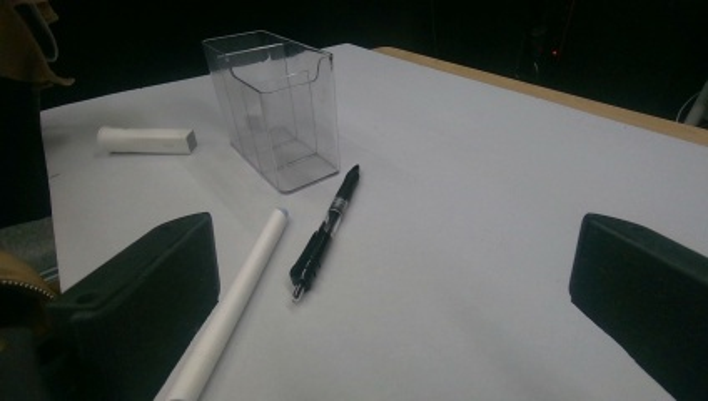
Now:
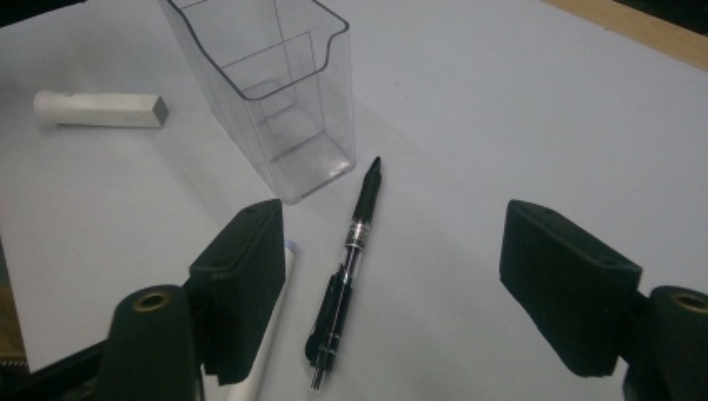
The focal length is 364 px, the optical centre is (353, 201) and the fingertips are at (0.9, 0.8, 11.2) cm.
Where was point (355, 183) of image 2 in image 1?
[339, 181]
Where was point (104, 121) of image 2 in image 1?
[148, 148]
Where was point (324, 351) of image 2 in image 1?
[305, 272]
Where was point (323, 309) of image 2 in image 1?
[306, 249]
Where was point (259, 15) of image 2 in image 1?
[273, 65]
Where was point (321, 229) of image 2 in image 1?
[310, 208]
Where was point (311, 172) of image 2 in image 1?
[304, 175]
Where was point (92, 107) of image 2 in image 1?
[141, 136]
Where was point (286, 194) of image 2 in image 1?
[284, 188]
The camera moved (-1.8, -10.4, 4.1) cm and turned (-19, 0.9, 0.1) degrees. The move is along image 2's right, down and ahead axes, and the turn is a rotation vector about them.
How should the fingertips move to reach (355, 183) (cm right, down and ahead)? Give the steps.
In image 1: (339, 181)
Lens distortion: small
Without the rotation = (339, 181) rotated by (19, -0.9, -0.1) degrees = (332, 53)
Shift in y = 53 - 183 = -130 px
Pixels from centre = 53 - 201 = -148 px
Depth = (focal length * move down - pixels from centre * move ahead) / shift = (364 * (-10.4) - (-148) * 4.1) / (-130) = (-3785.6 - (-606.8)) / (-130) = -3178.8 / (-130) = 24.5 cm
Right of the camera = (x - centre x) * depth / focal length = (355 - 353) * 24.5 / 364 = 0.1 cm
Down from the camera = (y - centre y) * depth / focal length = (183 - 201) * 24.5 / 364 = -1.2 cm
Offset = (right, down, depth) - fingertips = (0.1, -1.2, 24.5) - (0.9, 0.8, 11.2) = (-0.8, -2.0, 13.3) cm
Between the fingers? no
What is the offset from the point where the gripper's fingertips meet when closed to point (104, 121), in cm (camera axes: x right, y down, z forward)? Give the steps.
In image 1: (148, 148)
Lens distortion: small
Without the rotation = (148, 148) rotated by (19, -0.9, -0.1) degrees = (116, 12)
Shift in y = 12 - 121 = -109 px
Pixels from centre = 12 - 201 = -189 px
Depth = (focal length * move down - pixels from centre * move ahead) / shift = (364 * (-10.4) - (-189) * 4.1) / (-109) = (-3785.6 - (-774.9)) / (-109) = -3010.7 / (-109) = 27.6 cm
Right of the camera: about -19.1 cm
Down from the camera: about -6.2 cm
Offset = (right, down, depth) - fingertips = (-19.1, -6.2, 27.6) - (0.9, 0.8, 11.2) = (-20.0, -7.0, 16.4) cm
Between the fingers? no
